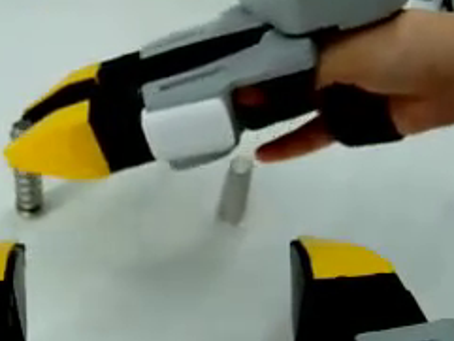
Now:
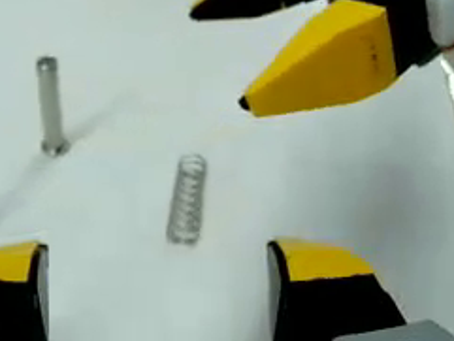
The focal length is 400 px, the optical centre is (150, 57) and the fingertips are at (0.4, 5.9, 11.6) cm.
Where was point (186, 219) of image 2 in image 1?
[234, 204]
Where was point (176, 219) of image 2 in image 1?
[225, 203]
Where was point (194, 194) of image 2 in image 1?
[242, 187]
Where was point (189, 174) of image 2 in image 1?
[237, 172]
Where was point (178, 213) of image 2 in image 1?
[227, 199]
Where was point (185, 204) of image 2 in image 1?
[233, 193]
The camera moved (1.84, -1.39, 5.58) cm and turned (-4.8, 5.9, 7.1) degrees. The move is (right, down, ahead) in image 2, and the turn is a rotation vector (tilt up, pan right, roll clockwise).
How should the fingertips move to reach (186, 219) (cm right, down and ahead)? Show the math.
Match in image 1: (234, 204)
Lens distortion: noticeable, but triangulation still works here
With the camera's turn undone = (234, 204) rotated by (4.8, -5.9, -7.1) degrees = (205, 156)
Shift in y = 156 - 219 = -63 px
Pixels from centre = 156 - 57 = 99 px
Depth = (focal length * move down - pixels from centre * move ahead) / shift = (400 * (-1.39) - 99 * 5.58) / (-63) = (-556 - 552.42) / (-63) = -1108.42 / (-63) = 17.6 cm
Right of the camera: about 1.7 cm
Down from the camera: about 7.6 cm
Offset = (right, down, depth) - fingertips = (1.7, 7.6, 17.6) - (0.4, 5.9, 11.6) = (1.3, 1.7, 6.0) cm
If I closed now, would that point be between the fingertips? no
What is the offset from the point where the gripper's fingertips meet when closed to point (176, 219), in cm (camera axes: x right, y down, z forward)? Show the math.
Match in image 1: (225, 203)
Lens distortion: noticeable, but triangulation still works here
With the camera's turn undone = (225, 203) rotated by (4.8, -5.9, -7.1) degrees = (196, 157)
Shift in y = 157 - 219 = -62 px
Pixels from centre = 157 - 57 = 100 px
Depth = (focal length * move down - pixels from centre * move ahead) / shift = (400 * (-1.39) - 100 * 5.58) / (-62) = (-556 - 558) / (-62) = -1114 / (-62) = 18.0 cm
Right of the camera: about 1.2 cm
Down from the camera: about 7.7 cm
Offset = (right, down, depth) - fingertips = (1.2, 7.7, 18.0) - (0.4, 5.9, 11.6) = (0.8, 1.8, 6.4) cm
If I closed now, would that point be between the fingertips? no
